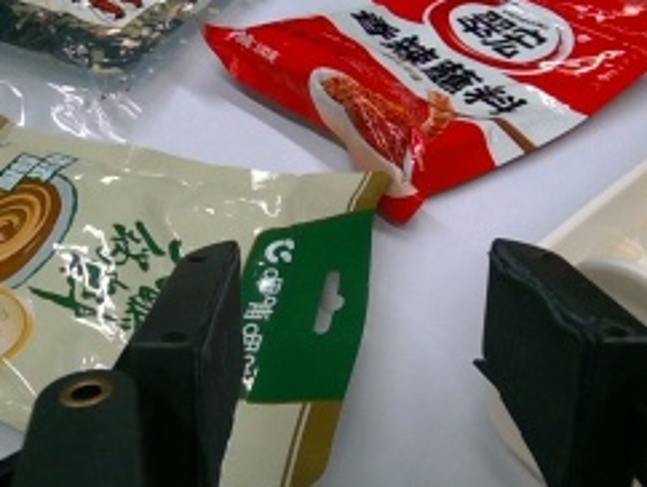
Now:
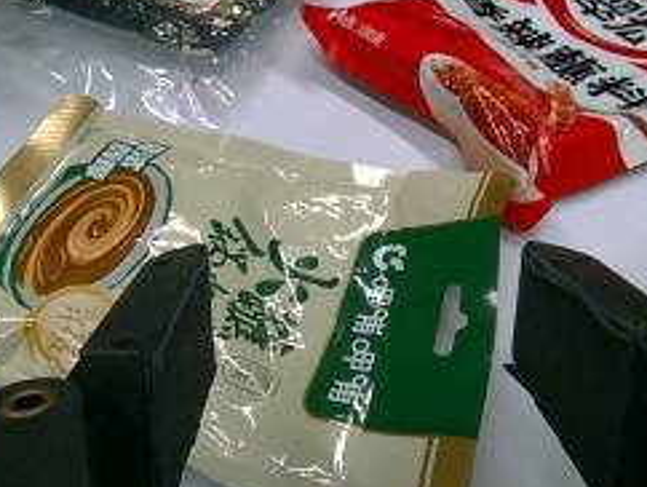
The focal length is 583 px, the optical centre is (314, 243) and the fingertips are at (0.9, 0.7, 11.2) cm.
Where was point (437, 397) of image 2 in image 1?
[313, 369]
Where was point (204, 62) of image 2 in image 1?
[112, 80]
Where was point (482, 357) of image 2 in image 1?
[354, 332]
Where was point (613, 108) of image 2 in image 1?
[485, 113]
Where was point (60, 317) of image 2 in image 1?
out of view
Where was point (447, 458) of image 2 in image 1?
[316, 419]
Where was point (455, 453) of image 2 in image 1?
[323, 414]
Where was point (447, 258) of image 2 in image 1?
[329, 248]
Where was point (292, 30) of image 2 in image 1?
[199, 49]
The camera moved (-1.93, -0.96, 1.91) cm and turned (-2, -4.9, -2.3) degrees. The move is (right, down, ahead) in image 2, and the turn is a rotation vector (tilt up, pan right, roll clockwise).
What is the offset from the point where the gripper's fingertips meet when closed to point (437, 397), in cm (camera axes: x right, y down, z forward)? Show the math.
Same point in image 1: (313, 369)
Lens distortion: small
Corrected for the turn = (313, 369) rotated by (2, 4.9, 2.3) degrees = (358, 349)
Parallax in x = 358 - 437 = -79 px
Pixels from centre = 358 - 314 = 44 px
Depth = (focal length × move right - pixels from centre × move ahead) / parallax = (583 × (-1.93) - 44 × 1.91) / (-79) = (-1125.19 - 84.04) / (-79) = -1209.23 / (-79) = 15.3 cm
Right of the camera = (x - centre x) × depth / focal length = (437 - 314) × 15.3 / 583 = 3.2 cm
Down from the camera = (y - centre y) × depth / focal length = (397 - 243) × 15.3 / 583 = 4.0 cm
Offset = (right, down, depth) - fingertips = (3.2, 4.0, 15.3) - (0.9, 0.7, 11.2) = (2.3, 3.3, 4.1) cm
Would the fingertips close on that exact spot? no
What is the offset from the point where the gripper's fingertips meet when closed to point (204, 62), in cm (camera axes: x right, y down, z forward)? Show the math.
Same point in image 1: (112, 80)
Lens distortion: small
Corrected for the turn = (112, 80) rotated by (2, 4.9, 2.3) degrees = (171, 55)
Parallax in x = 171 - 204 = -33 px
Pixels from centre = 171 - 314 = -143 px
Depth = (focal length × move right - pixels from centre × move ahead) / parallax = (583 × (-1.93) - (-143) × 1.91) / (-33) = (-1125.19 - (-273.13)) / (-33) = -852.06 / (-33) = 25.8 cm
Right of the camera = (x - centre x) × depth / focal length = (204 - 314) × 25.8 / 583 = -4.9 cm
Down from the camera = (y - centre y) × depth / focal length = (62 - 243) × 25.8 / 583 = -8.0 cm
Offset = (right, down, depth) - fingertips = (-4.9, -8.0, 25.8) - (0.9, 0.7, 11.2) = (-5.8, -8.7, 14.6) cm
Would the fingertips close on that exact spot? no
